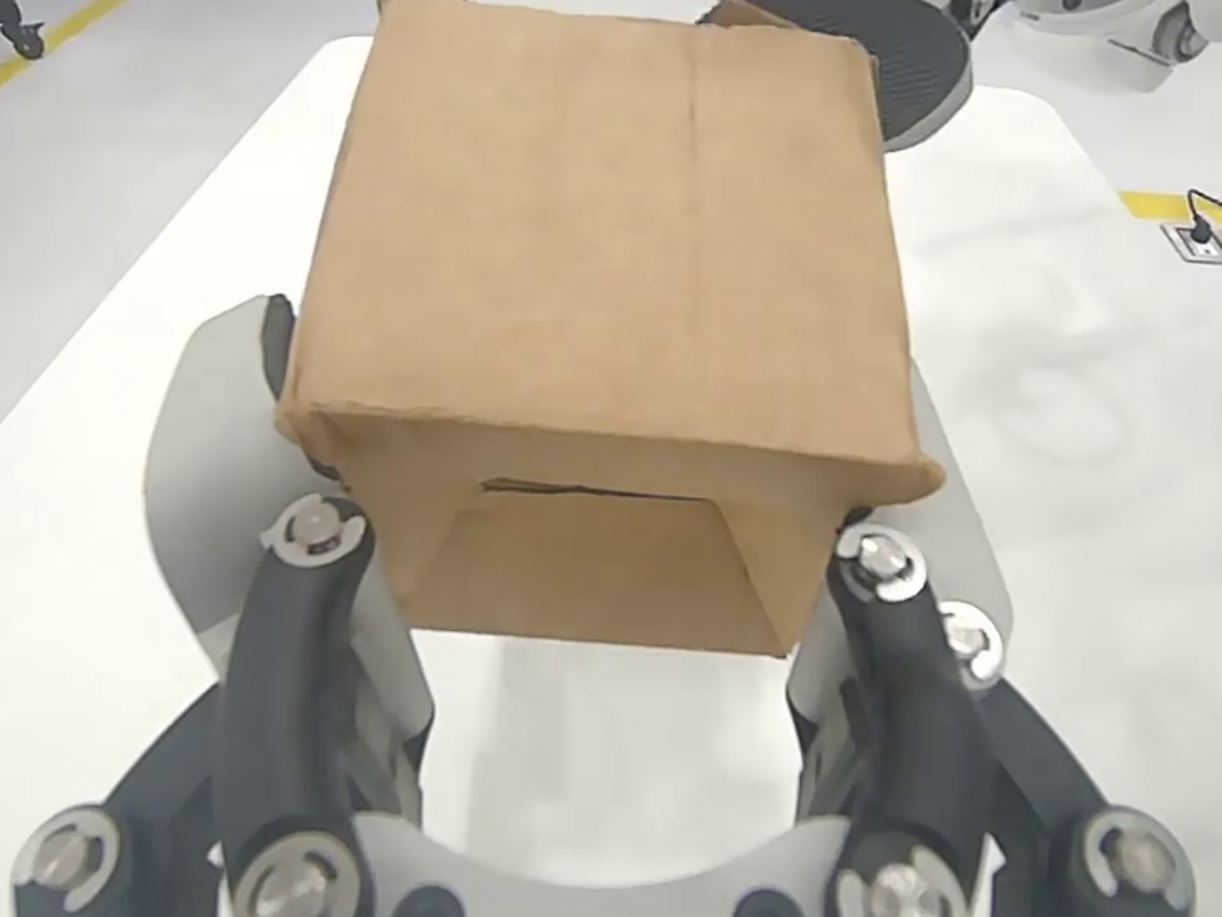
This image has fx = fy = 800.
Is the width of the brown cardboard carton @ (598,353) above 13cm? (Y/N)
Answer: N
Need depth of the brown cardboard carton @ (598,353) from the camera. Reply in plain English.
Answer: I'd estimate 9.9cm.
